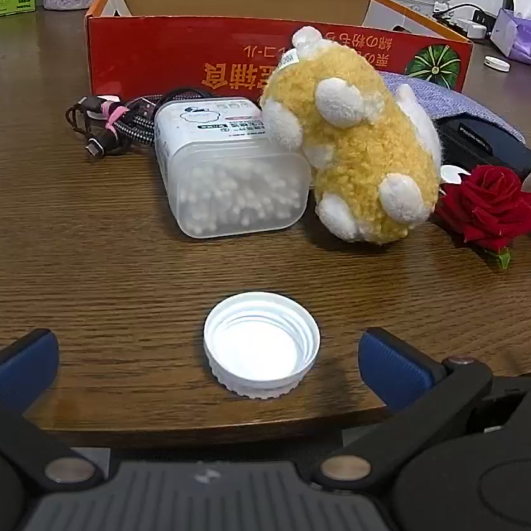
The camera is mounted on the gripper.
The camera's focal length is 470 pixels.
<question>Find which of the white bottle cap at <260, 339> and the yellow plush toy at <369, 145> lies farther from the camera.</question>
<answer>yellow plush toy</answer>
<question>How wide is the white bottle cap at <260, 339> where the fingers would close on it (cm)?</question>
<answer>4.1</answer>
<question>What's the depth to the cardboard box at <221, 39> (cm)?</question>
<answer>33.4</answer>
